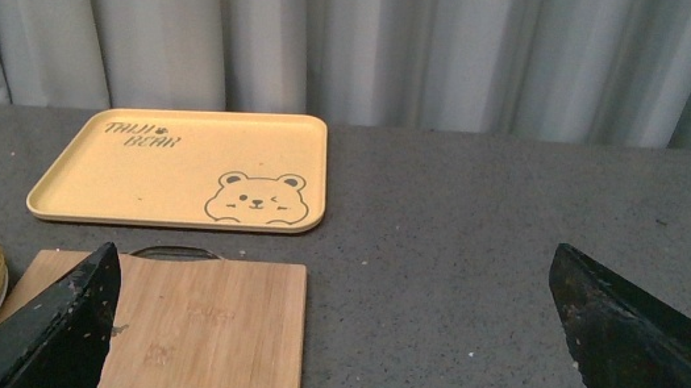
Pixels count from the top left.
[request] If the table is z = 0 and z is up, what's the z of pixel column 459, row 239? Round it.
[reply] 0 cm
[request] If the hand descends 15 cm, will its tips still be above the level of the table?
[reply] yes
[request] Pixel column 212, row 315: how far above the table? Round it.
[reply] 2 cm
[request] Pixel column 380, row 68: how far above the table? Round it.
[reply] 8 cm
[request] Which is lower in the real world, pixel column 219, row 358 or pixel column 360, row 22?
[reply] pixel column 219, row 358
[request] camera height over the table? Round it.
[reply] 34 cm
